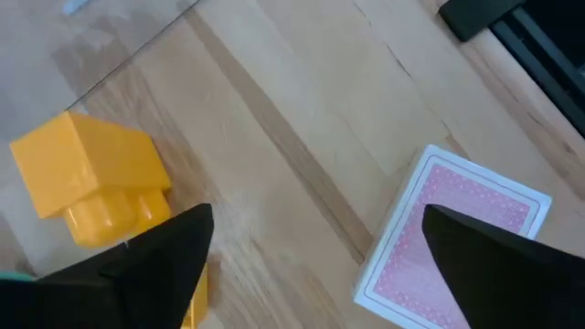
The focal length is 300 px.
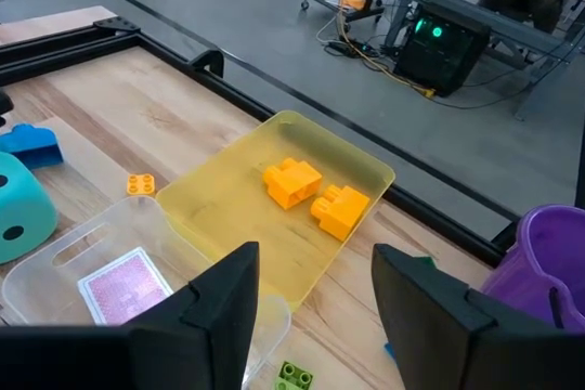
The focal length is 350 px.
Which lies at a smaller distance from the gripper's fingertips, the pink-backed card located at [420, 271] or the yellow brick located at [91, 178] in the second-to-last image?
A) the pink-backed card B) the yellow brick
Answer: A) the pink-backed card
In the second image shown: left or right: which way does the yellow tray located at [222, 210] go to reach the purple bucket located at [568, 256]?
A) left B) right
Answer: B) right
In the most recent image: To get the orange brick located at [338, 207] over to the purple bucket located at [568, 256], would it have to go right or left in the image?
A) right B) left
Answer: A) right
